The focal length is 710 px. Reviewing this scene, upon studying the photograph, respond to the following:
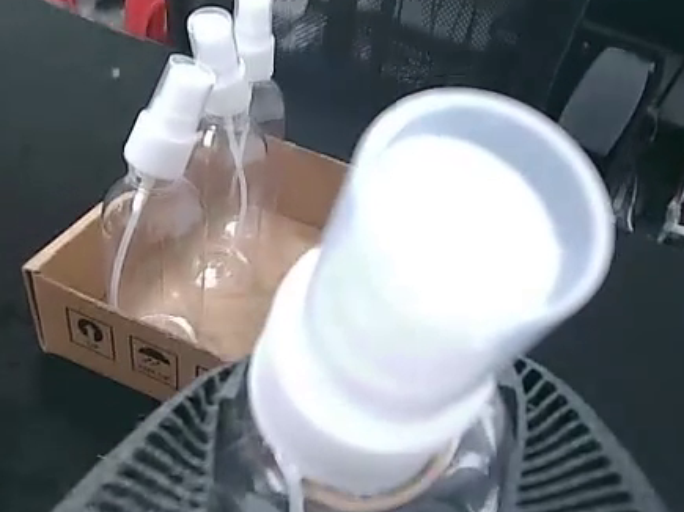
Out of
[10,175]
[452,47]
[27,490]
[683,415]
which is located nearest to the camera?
[27,490]

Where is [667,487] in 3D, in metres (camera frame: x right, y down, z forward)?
(0.144, 0.103, 0.315)

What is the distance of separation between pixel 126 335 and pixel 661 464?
0.799 feet

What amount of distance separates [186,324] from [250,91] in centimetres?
11.1

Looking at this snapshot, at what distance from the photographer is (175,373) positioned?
0.30 metres

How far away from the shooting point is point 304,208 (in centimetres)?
40.9

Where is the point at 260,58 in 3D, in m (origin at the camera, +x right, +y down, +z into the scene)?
(-0.037, -0.089, 0.320)

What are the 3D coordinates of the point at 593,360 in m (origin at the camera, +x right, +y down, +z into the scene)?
(0.128, 0.053, 0.361)

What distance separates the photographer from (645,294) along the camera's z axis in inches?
15.74

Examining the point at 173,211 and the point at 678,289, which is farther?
the point at 678,289

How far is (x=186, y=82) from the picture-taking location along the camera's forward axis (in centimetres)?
25.3

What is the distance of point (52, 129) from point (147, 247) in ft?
0.60

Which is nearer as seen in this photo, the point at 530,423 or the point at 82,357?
the point at 530,423

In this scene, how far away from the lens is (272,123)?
356 mm

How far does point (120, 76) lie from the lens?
0.48 meters

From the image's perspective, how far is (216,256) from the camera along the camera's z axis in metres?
0.37

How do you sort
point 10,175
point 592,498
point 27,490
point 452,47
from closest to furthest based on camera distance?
point 592,498 < point 27,490 < point 10,175 < point 452,47

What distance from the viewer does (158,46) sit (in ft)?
1.70

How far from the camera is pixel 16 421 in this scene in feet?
0.98

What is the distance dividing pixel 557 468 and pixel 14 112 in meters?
0.43

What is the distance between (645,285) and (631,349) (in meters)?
0.05

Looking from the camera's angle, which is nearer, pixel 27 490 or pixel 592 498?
pixel 592 498

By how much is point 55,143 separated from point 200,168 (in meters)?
0.15
